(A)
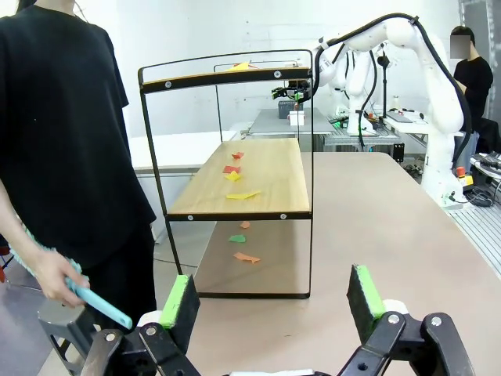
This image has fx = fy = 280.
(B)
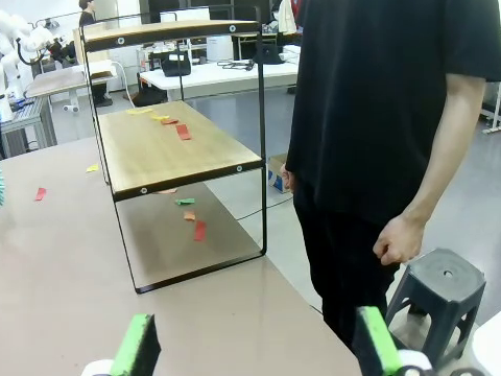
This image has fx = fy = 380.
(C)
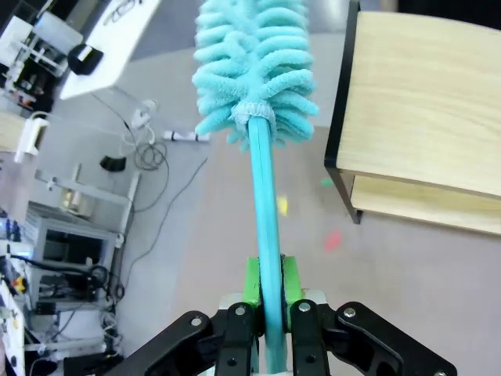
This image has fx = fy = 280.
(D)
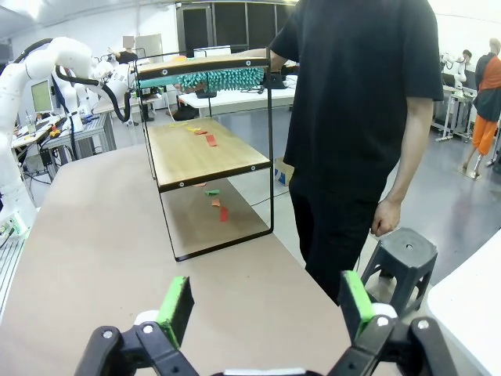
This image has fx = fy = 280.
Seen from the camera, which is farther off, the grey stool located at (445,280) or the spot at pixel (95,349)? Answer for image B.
The grey stool located at (445,280).
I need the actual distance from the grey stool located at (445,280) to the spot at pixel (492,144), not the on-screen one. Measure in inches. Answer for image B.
Looks like 119.7 inches.
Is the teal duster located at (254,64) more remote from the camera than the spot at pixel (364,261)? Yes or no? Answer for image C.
no
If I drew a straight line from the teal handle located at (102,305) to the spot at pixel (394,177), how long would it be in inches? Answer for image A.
Roughly 34.7 inches in a straight line.
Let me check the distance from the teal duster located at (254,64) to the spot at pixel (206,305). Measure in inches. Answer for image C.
24.4 inches
